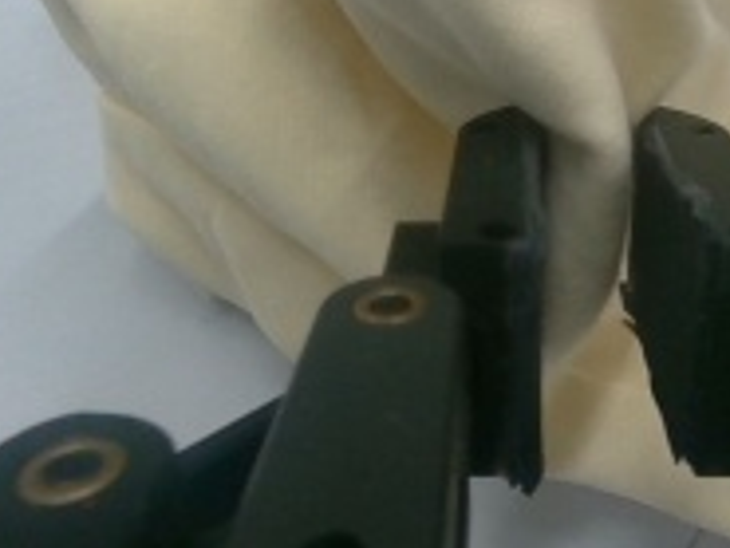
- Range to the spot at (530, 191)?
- The camera is 86mm from the spot at (530, 191).
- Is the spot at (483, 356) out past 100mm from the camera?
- no
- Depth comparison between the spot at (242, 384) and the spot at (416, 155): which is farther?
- Probably the spot at (242, 384).
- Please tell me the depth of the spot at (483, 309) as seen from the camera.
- Depth: 80mm.
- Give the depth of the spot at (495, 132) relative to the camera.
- Close to 97mm.
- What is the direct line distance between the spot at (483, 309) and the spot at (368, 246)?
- Roughly 34mm.
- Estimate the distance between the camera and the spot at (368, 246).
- Close to 111mm.
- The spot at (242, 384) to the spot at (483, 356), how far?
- approx 77mm
